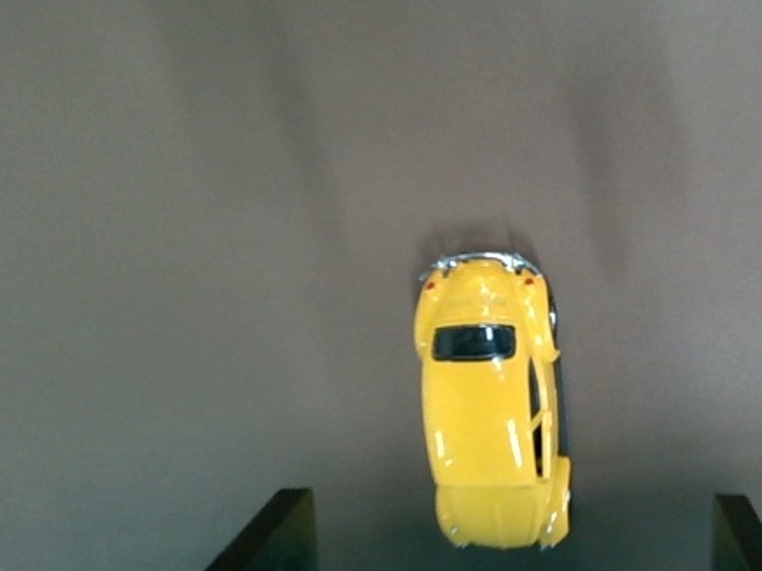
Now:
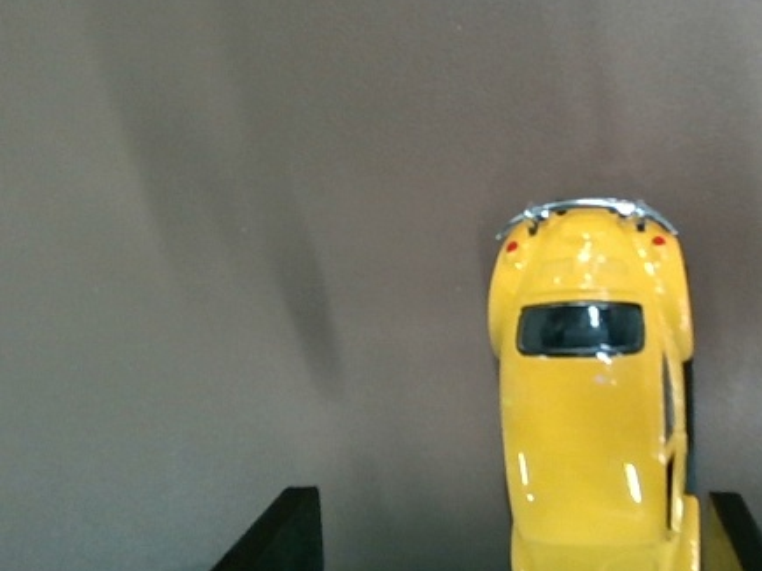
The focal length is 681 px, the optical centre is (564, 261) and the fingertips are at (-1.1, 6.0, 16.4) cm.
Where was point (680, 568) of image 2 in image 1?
[554, 507]
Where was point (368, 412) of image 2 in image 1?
[329, 399]
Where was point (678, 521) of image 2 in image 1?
[549, 472]
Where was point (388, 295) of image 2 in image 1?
[344, 311]
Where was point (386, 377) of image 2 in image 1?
[342, 372]
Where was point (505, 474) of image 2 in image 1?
[426, 448]
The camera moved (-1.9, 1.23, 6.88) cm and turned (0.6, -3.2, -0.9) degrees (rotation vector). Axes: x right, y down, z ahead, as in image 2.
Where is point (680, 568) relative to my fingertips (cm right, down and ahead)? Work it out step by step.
Match in image 1: (554, 507)
Lens distortion: small
Without the rotation = (554, 507) rotated by (-0.6, 3.2, 0.9) degrees = (588, 515)
Disparity in x = 588 - 680 = -92 px
Pixels from centre = 588 - 564 = 24 px
Depth = (focal length * move right - pixels from centre * move ahead) / disparity = (681 * (-1.9) - 24 * 6.88) / (-92) = (-1293.9 - 165.12) / (-92) = -1459.02 / (-92) = 15.9 cm
Right of the camera = (x - centre x) * depth / focal length = (680 - 564) * 15.9 / 681 = 2.7 cm
Down from the camera = (y - centre y) * depth / focal length = (568 - 261) * 15.9 / 681 = 7.2 cm
Offset = (right, down, depth) - fingertips = (2.7, 7.2, 15.9) - (-1.1, 6.0, 16.4) = (3.8, 1.2, -0.5) cm
Between the fingers? maybe
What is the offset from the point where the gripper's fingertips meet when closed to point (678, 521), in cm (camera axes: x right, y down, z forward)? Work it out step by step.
Match in image 1: (549, 472)
Lens distortion: small
Without the rotation = (549, 472) rotated by (-0.6, 3.2, 0.9) degrees = (584, 480)
Disparity in x = 584 - 678 = -94 px
Pixels from centre = 584 - 564 = 20 px
Depth = (focal length * move right - pixels from centre * move ahead) / disparity = (681 * (-1.9) - 20 * 6.88) / (-94) = (-1293.9 - 137.6) / (-94) = -1431.5 / (-94) = 15.2 cm
Right of the camera = (x - centre x) * depth / focal length = (678 - 564) * 15.2 / 681 = 2.5 cm
Down from the camera = (y - centre y) * depth / focal length = (521 - 261) * 15.2 / 681 = 5.8 cm
Offset = (right, down, depth) - fingertips = (2.5, 5.8, 15.2) - (-1.1, 6.0, 16.4) = (3.6, -0.2, -1.2) cm
Between the fingers? maybe
